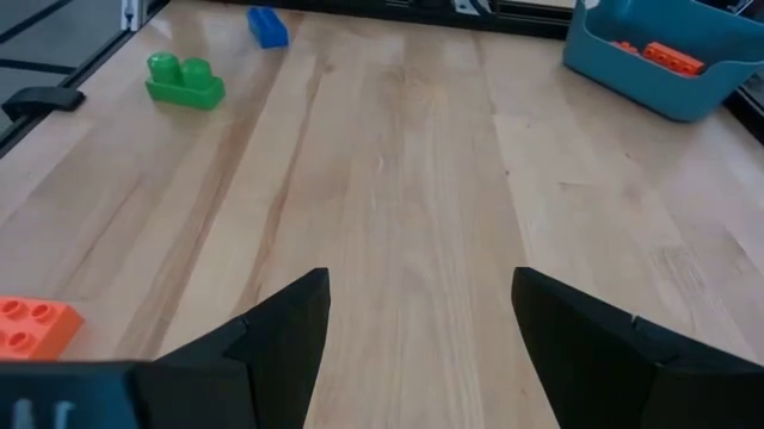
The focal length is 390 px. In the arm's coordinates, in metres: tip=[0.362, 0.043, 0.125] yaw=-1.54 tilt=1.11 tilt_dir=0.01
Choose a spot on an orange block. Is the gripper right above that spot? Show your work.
Orange block: pixel (29, 324)
Where the gripper would land: (392, 419)
Offset right in the picture ≈ -0.195 m
Offset up in the picture ≈ 0.035 m
Picture right, in the arm's axes = (cos(yaw), sin(yaw)) = (cos(-1.54), sin(-1.54)) = (0.031, -1.000)
Picture up, in the arm's axes = (-sin(yaw), cos(yaw)) = (1.000, 0.031)
Move = offset right × picture right + offset up × picture up = -0.195 × (0.031, -1.000) + 0.035 × (1.000, 0.031) = (0.029, 0.196) m
New position = tip + move = (0.362, 0.043) + (0.029, 0.196) = (0.391, 0.239) m
Length of the move = √(0.029² + 0.196²) = 0.198 m
Lined up (within 0.02 m)? 0.198 ≥ 0.02, so no
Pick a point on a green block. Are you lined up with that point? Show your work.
Green block: pixel (185, 79)
Where the gripper would land: (392, 419)
Offset right in the picture ≈ -0.189 m
Offset up in the picture ≈ 0.271 m
Picture right, in the arm's axes = (cos(yaw), sin(yaw)) = (cos(-1.54), sin(-1.54)) = (0.031, -1.000)
Picture up, in the arm's axes = (-sin(yaw), cos(yaw)) = (1.000, 0.031)
Move = offset right × picture right + offset up × picture up = -0.189 × (0.031, -1.000) + 0.271 × (1.000, 0.031) = (0.265, 0.197) m
New position = tip + move = (0.362, 0.043) + (0.265, 0.197) = (0.627, 0.240) m
Length of the move = √(0.265² + 0.197²) = 0.330 m
Lined up (within 0.02 m)? 0.330 ≥ 0.02, so no
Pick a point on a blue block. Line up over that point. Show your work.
Blue block: pixel (265, 28)
Where the gripper would land: (392, 419)
Offset right in the picture ≈ -0.145 m
Offset up in the picture ≈ 0.405 m
Picture right, in the arm's axes = (cos(yaw), sin(yaw)) = (cos(-1.54), sin(-1.54)) = (0.031, -1.000)
Picture up, in the arm's axes = (-sin(yaw), cos(yaw)) = (1.000, 0.031)
Move = offset right × picture right + offset up × picture up = -0.145 × (0.031, -1.000) + 0.405 × (1.000, 0.031) = (0.401, 0.158) m
New position = tip + move = (0.362, 0.043) + (0.401, 0.158) = (0.763, 0.201) m
Length of the move = √(0.401² + 0.158²) = 0.431 m
Lined up before moving (within 0.02 m)? 0.431 ≥ 0.02, so no
